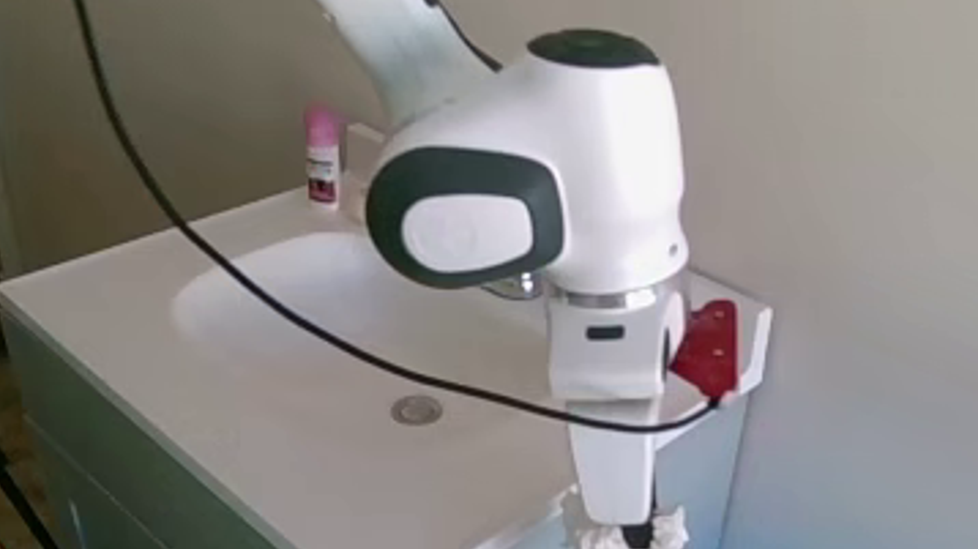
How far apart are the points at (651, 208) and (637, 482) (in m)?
0.151
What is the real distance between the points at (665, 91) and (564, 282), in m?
0.119
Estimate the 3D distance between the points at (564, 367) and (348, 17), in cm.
24.9
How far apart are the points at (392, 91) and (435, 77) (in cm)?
3.1
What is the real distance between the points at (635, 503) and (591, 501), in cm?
2.5
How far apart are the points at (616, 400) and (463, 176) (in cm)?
14.8
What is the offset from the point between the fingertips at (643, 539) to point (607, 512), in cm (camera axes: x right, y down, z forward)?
-3.8, -3.5, -13.4
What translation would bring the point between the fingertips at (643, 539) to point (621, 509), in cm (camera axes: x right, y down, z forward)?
-3.0, -3.7, -13.7
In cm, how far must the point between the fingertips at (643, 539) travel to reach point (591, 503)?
14.8
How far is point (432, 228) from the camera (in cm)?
57.8
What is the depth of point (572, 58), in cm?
55.0
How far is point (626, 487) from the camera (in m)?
0.604
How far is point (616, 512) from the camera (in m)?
0.613
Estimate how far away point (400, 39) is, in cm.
64.9
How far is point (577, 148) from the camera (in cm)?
56.4
